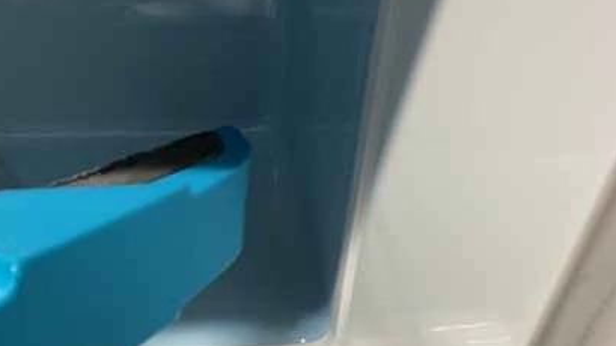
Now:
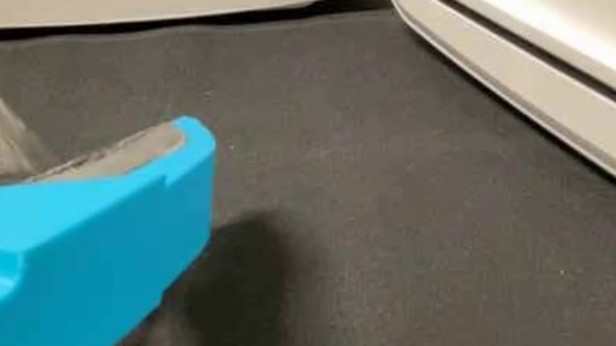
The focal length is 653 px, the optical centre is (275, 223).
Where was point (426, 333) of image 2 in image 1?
out of view
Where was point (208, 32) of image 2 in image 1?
out of view
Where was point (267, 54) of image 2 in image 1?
out of view
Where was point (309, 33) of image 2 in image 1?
out of view
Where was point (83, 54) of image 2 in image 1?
out of view
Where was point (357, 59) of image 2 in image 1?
out of view
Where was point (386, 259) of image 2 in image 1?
out of view
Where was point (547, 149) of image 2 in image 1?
out of view
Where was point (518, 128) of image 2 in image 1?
out of view
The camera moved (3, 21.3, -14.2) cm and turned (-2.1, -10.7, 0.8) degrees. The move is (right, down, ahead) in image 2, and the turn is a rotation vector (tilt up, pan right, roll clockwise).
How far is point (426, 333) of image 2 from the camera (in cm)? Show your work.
In image 1: out of view, so can't triangulate
Depth: about 17.4 cm
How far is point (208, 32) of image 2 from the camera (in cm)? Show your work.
In image 1: out of view, so can't triangulate
Depth: about 31.6 cm
